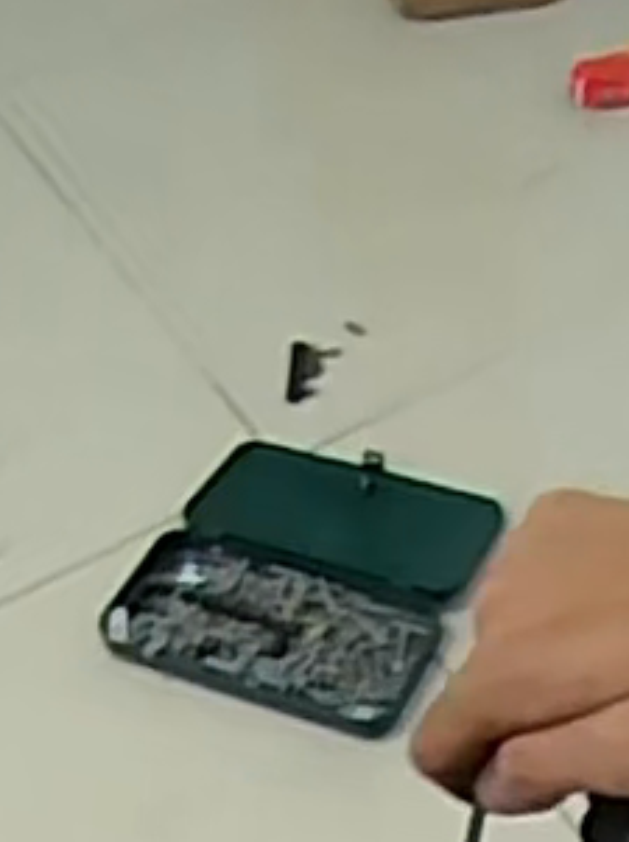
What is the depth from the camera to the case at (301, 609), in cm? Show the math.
Edges: (152, 545), (438, 657)
True span across the view ≈ 24.2 cm
Apparent span = √((438 - 152)² + (657 - 545)²) = 307 px
Focal length ≈ 1670 px
Distance from the camera = focal length × true span / apparent span = 1670 × 24.2 / 307 = 131.6 cm
